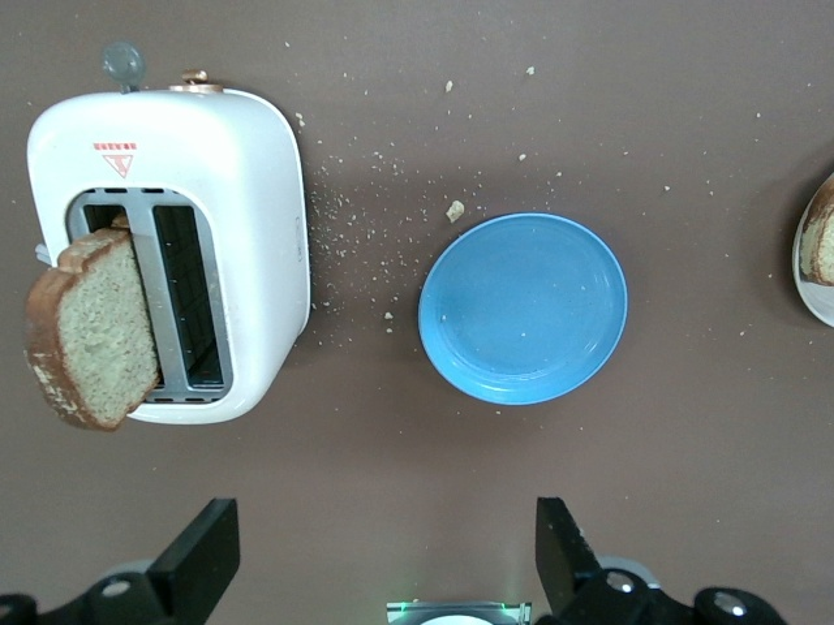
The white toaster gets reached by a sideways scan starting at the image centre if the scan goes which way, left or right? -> left
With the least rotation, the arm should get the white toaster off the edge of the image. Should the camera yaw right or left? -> right
